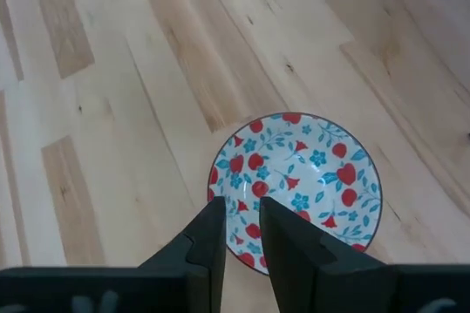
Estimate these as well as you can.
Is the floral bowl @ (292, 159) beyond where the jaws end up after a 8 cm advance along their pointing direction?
Yes.
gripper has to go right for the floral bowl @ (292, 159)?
Yes.
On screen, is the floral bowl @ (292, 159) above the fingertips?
Yes.
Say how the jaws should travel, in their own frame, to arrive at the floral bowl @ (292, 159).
5.6 cm to the right / 3.2 cm down / 13.3 cm forward.
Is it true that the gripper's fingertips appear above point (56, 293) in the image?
Yes.
